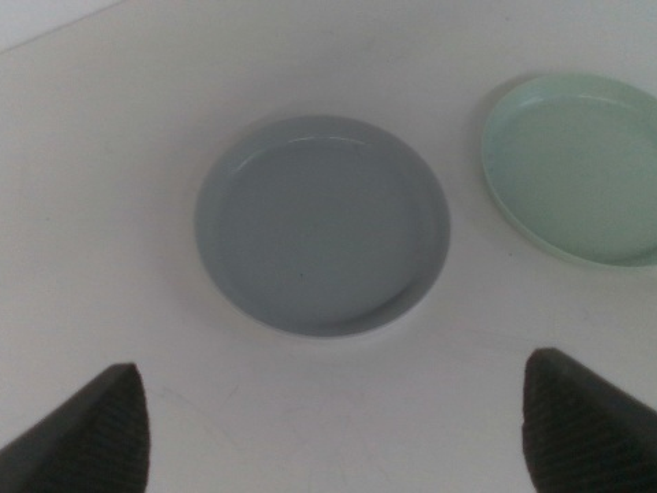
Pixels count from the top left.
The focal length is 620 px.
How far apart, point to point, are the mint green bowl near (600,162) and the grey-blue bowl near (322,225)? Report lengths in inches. About 9.7 inches apart.
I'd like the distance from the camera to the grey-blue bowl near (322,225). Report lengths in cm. Roughly 49.1 centimeters.
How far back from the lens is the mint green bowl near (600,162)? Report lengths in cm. It's roughly 53.6 centimeters from the lens.
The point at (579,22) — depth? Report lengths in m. Maybe 0.651 meters.
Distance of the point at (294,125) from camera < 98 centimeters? yes
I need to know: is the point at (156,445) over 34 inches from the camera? no
